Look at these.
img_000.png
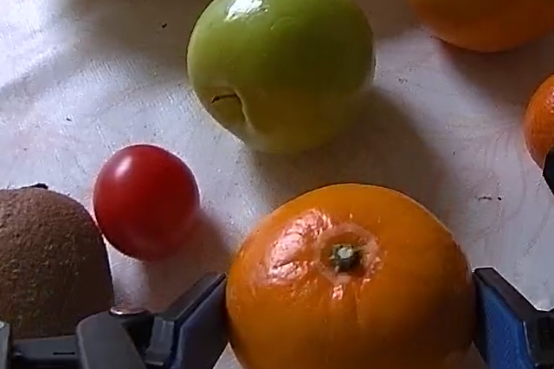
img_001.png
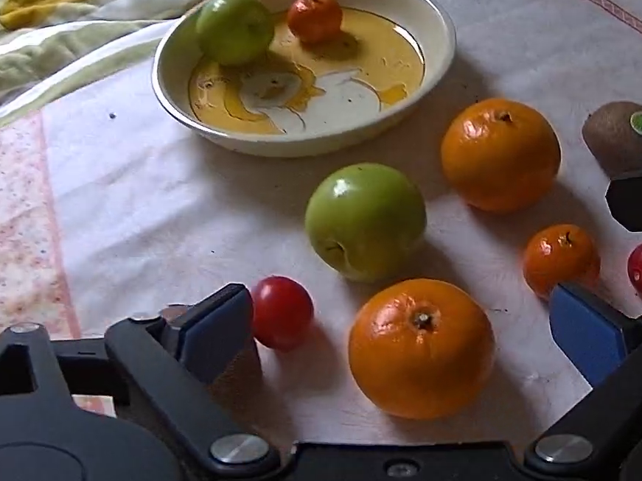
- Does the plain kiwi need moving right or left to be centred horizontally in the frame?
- left
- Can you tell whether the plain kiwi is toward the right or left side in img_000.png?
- left
